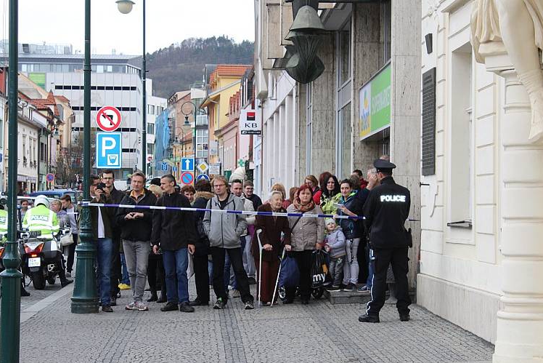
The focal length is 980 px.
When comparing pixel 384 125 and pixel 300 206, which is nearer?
pixel 300 206

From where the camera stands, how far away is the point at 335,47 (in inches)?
996

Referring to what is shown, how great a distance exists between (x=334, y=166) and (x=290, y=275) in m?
12.0

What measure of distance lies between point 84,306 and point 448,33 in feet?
20.4

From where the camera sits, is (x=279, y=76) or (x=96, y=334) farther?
(x=279, y=76)

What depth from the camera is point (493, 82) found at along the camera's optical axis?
35.8 feet

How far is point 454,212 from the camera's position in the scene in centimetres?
1258

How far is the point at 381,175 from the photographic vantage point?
12407 millimetres

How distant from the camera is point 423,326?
11768mm

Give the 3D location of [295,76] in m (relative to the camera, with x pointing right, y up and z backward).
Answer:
(0.56, 2.42, -22.44)

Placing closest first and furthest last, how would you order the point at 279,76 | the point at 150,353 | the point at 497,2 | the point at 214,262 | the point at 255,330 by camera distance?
the point at 497,2 < the point at 150,353 < the point at 255,330 < the point at 214,262 < the point at 279,76

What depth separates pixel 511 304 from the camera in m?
7.93

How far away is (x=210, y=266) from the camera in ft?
54.9

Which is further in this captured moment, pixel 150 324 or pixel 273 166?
pixel 273 166

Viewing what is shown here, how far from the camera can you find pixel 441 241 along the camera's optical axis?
13.0 meters

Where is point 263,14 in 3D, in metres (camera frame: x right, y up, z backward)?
(-0.27, 5.91, -34.69)

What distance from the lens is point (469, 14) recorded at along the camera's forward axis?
11.9 meters

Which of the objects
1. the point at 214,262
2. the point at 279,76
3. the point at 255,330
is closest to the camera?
the point at 255,330

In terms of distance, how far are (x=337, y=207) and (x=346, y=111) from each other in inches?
387

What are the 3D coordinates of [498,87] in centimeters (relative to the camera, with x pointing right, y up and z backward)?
(251, 104, -1080)

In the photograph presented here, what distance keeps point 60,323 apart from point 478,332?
5.38 metres

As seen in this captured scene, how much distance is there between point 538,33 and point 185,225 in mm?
7469

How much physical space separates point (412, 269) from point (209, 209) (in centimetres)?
331
